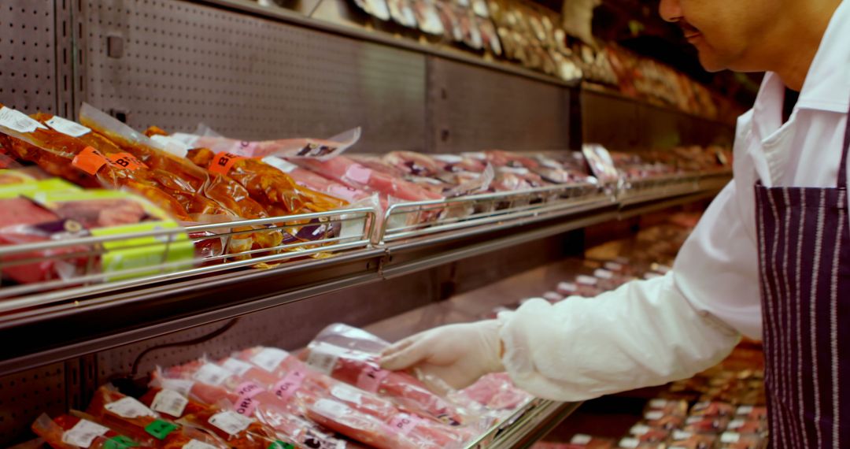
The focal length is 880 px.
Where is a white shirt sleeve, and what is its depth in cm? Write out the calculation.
Pixel: (641, 320)
Edges: (514, 380), (756, 262)
Size in pixels = √((756 - 514)² + (380 - 262)²) = 269 px
Real size ≈ 39.8 cm
Distance = focal length × real size / size in pixels = 880 × 39.8 / 269 = 130.2 cm
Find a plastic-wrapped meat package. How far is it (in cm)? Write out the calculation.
Pixel: (190, 179)
Edges: (83, 106), (279, 244)
Size in pixels = √((279 - 83)² + (244 - 106)²) = 240 px
Real size ≈ 28.7 cm
Distance = focal length × real size / size in pixels = 880 × 28.7 / 240 = 105.2 cm
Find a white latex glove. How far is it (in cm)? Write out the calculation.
Pixel: (449, 353)
Edges: (381, 359), (500, 348)
Size in pixels = √((500 - 381)² + (359 - 348)²) = 120 px
Real size ≈ 18.3 cm
Distance = focal length × real size / size in pixels = 880 × 18.3 / 120 = 134.2 cm
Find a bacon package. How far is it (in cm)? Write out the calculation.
Pixel: (369, 376)
Edges: (315, 339), (467, 423)
Size in pixels = √((467 - 315)² + (423 - 339)²) = 174 px
Real size ≈ 26.2 cm
Distance = focal length × real size / size in pixels = 880 × 26.2 / 174 = 132.5 cm
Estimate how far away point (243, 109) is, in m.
1.427
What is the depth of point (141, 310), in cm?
81.1
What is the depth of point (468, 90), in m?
1.935
